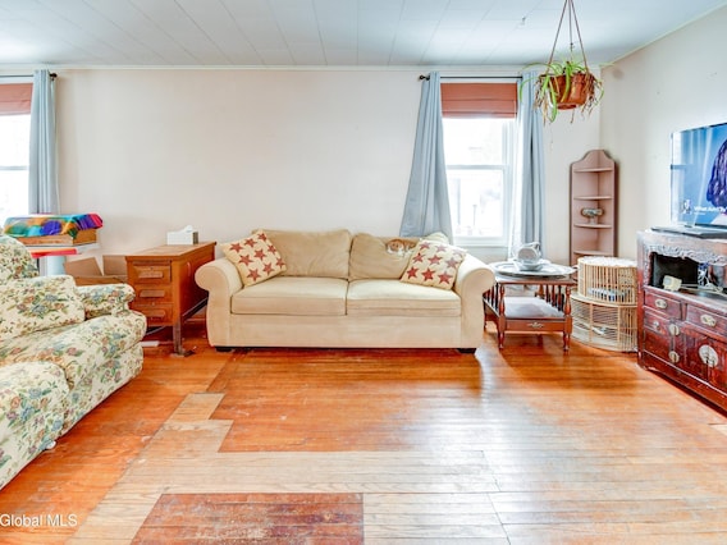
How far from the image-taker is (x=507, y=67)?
443cm

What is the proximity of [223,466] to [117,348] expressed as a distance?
1061 mm

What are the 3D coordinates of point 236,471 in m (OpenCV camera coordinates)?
(-0.54, 0.85, 2.01)

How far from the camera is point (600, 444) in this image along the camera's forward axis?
7.33 ft

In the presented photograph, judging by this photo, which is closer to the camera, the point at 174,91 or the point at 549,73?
the point at 549,73

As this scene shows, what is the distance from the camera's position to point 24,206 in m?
4.51

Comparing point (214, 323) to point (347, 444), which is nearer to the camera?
point (347, 444)

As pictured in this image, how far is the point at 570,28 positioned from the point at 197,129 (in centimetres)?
322

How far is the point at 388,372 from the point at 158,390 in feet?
4.77

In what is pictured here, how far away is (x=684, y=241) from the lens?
9.09 feet

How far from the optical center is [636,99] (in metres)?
3.97

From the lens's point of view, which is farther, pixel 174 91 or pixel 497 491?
pixel 174 91

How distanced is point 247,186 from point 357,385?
2.41 m

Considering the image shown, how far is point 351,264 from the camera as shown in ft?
13.7

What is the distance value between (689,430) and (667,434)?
0.45 ft

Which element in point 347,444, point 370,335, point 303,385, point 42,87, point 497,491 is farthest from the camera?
point 42,87

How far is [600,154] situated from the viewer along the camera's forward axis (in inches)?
174

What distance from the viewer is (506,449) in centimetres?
220

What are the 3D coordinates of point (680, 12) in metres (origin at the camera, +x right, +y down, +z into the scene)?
(2.11, -1.74, 3.19)

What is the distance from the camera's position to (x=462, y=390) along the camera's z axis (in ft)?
9.49

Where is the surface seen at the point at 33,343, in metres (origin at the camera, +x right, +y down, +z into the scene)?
(-1.65, 0.35, 2.35)

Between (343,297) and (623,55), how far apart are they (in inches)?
126

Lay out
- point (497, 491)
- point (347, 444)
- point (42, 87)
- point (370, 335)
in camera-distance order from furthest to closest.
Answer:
point (42, 87) → point (370, 335) → point (347, 444) → point (497, 491)
